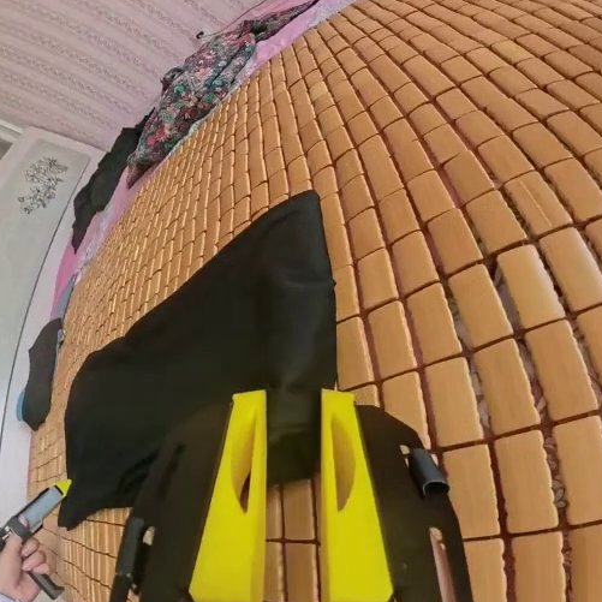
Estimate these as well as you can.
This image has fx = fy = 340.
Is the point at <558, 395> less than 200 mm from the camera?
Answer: yes
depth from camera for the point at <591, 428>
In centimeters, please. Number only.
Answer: 8.9
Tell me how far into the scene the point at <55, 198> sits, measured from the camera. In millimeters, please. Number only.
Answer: 1281
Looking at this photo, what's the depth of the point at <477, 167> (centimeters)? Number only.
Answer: 17.1
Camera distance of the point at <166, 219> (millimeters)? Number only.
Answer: 488
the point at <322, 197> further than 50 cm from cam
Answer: no
